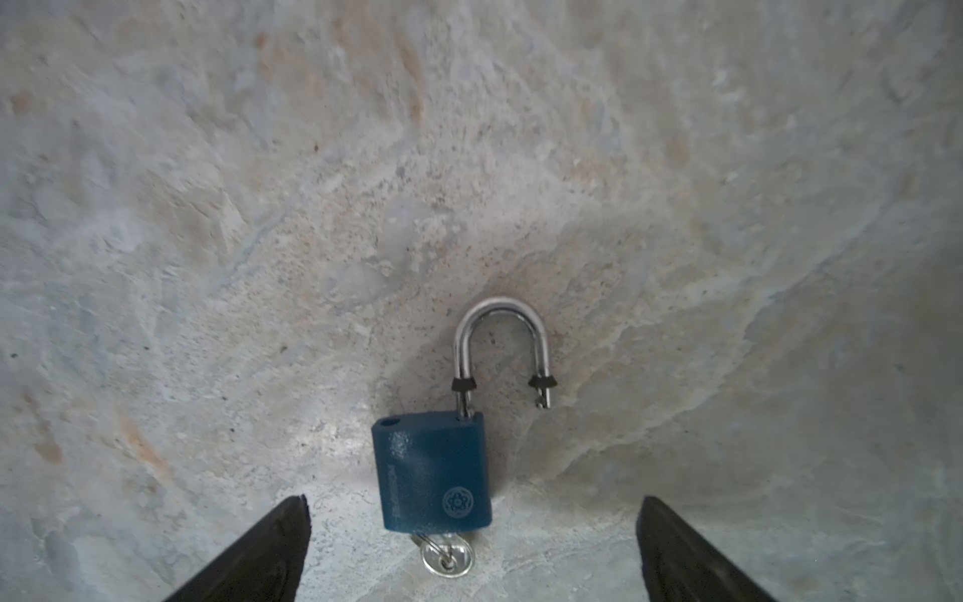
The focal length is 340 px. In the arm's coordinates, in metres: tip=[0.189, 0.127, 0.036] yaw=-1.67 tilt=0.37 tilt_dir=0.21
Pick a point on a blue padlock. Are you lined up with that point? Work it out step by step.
Blue padlock: pixel (433, 469)
Where the gripper would land: (466, 486)
Offset right in the picture ≈ -0.011 m
Offset up in the picture ≈ 0.005 m
Picture right, in the arm's axes = (cos(yaw), sin(yaw)) = (cos(-1.67), sin(-1.67)) = (-0.099, -0.995)
Picture up, in the arm's axes = (-sin(yaw), cos(yaw)) = (0.995, -0.099)
Move = offset right · picture right + offset up · picture up = -0.011 · (-0.099, -0.995) + 0.005 · (0.995, -0.099) = (0.006, 0.010) m
Goal = tip + move = (0.189, 0.127) + (0.006, 0.010) = (0.195, 0.137) m
Length of the move = √(0.006² + 0.010²) = 0.012 m
Lined up (within 0.02 m)? 0.012 < 0.02, so yes
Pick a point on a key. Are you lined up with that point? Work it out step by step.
Key: pixel (447, 557)
Where the gripper would land: (466, 486)
Offset right in the picture ≈ -0.009 m
Offset up in the picture ≈ -0.034 m
Picture right, in the arm's axes = (cos(yaw), sin(yaw)) = (cos(-1.67), sin(-1.67)) = (-0.099, -0.995)
Picture up, in the arm's axes = (-sin(yaw), cos(yaw)) = (0.995, -0.099)
Move = offset right · picture right + offset up · picture up = -0.009 · (-0.099, -0.995) + (-0.034) · (0.995, -0.099) = (-0.033, 0.012) m
Goal = tip + move = (0.189, 0.127) + (-0.033, 0.012) = (0.156, 0.139) m
Length of the move = √((-0.033)² + 0.012²) = 0.035 m
Lined up (within 0.02 m)? 0.035 ≥ 0.02, so no
